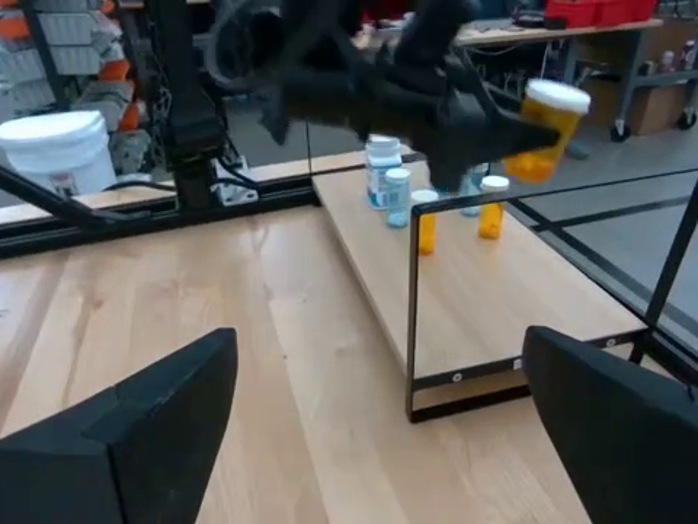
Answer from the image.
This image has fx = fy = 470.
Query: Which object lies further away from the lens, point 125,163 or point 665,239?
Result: Point 125,163.
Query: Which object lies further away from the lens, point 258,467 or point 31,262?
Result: Point 31,262.
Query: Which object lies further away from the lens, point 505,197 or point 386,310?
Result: Point 386,310.
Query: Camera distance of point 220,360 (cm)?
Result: About 9.2 centimeters from the camera.
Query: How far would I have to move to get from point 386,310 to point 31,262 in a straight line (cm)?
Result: roughly 47.9 centimeters
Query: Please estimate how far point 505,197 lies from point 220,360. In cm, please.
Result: Somewhere around 22.1 centimeters.
